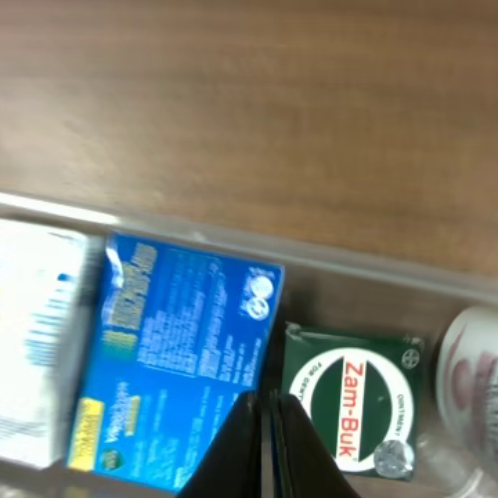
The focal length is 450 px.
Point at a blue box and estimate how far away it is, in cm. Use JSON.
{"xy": [187, 309], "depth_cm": 20.2}
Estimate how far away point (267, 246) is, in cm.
23.3
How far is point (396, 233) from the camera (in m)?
0.229
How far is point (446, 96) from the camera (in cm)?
23.0
